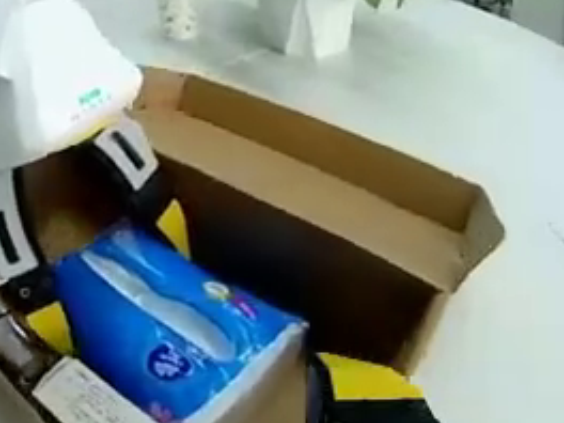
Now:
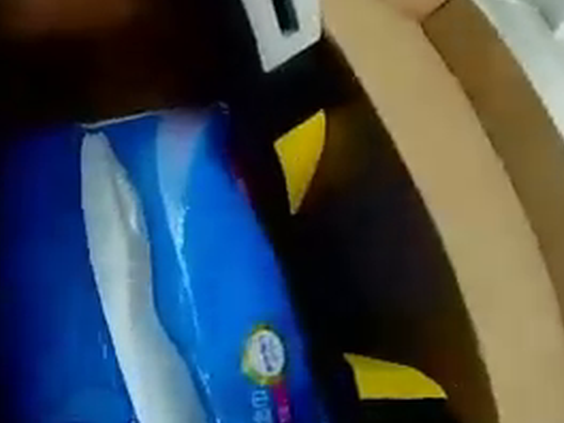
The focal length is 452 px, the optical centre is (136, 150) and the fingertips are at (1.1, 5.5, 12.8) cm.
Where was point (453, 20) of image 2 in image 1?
[199, 96]
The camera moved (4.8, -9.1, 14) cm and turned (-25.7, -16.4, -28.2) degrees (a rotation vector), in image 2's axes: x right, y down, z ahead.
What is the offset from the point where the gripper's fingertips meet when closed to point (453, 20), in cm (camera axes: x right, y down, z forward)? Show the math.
In image 1: (199, 96)
Lens distortion: too large to triangulate
Depth ~ 20.6 cm
Right of the camera ~ 18.3 cm
Down from the camera ~ -7.5 cm
From the fingertips = (right, down, depth) - fingertips = (18.3, -7.5, 20.6) - (1.1, 5.5, 12.8) = (17.2, -13.0, 7.8) cm
Between the fingers? no
